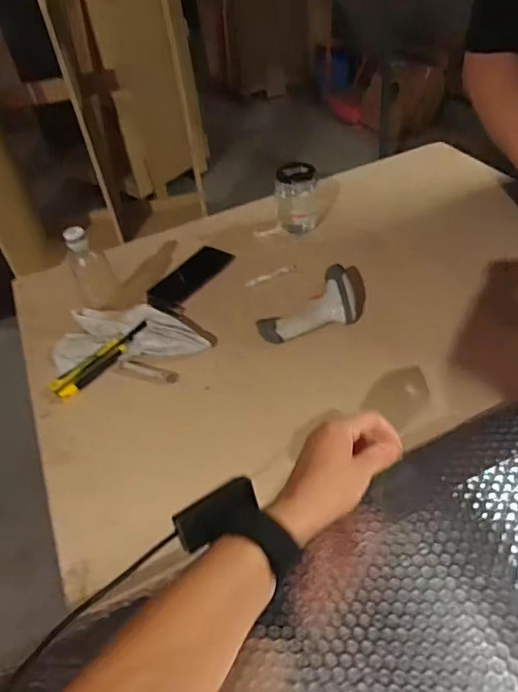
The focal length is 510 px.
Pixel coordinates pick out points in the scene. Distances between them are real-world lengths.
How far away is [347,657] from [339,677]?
15 millimetres

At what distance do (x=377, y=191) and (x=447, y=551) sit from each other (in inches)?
33.60

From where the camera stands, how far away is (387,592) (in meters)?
0.441

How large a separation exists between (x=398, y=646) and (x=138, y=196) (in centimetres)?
251.3

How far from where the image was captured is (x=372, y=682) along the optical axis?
0.394m

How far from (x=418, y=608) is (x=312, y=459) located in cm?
15.7

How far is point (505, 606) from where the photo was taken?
41.9 centimetres

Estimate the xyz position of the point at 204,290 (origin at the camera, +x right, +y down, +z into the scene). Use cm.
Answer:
(-9.7, -9.9, 90.7)

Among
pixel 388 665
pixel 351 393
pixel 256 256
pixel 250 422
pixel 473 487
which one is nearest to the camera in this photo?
pixel 388 665

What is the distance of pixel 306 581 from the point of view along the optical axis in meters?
0.457

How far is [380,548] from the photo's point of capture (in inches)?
18.41

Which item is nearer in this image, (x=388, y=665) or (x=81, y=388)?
(x=388, y=665)

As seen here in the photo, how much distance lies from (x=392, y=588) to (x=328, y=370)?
1.362 ft

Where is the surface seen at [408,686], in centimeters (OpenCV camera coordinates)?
(11.4, 25.9, 39.0)

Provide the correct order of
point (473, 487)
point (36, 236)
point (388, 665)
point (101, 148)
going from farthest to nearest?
point (101, 148) → point (36, 236) → point (473, 487) → point (388, 665)

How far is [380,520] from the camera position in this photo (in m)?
0.486

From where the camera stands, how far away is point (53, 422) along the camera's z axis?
0.722 metres

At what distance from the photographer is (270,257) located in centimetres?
94.3

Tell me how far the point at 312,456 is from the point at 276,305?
0.474 metres

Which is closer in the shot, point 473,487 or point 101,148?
point 473,487

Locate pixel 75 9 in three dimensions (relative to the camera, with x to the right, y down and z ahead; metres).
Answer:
(-0.745, -1.365, 2.077)

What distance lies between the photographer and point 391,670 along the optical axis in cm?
39.9

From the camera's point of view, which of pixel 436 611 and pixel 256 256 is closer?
pixel 436 611
